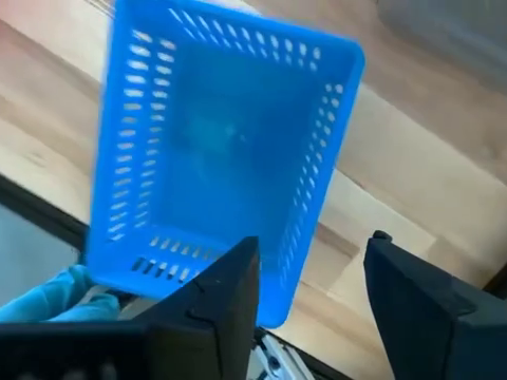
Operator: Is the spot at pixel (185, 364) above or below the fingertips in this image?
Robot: Below.
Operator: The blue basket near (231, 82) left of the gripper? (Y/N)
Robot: Y.
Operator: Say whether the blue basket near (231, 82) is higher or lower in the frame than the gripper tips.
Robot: Higher.
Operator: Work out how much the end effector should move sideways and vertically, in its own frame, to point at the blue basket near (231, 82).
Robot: Left by 1.7 in, up by 1.7 in.
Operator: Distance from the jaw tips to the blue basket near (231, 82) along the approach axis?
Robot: 5.0 in.
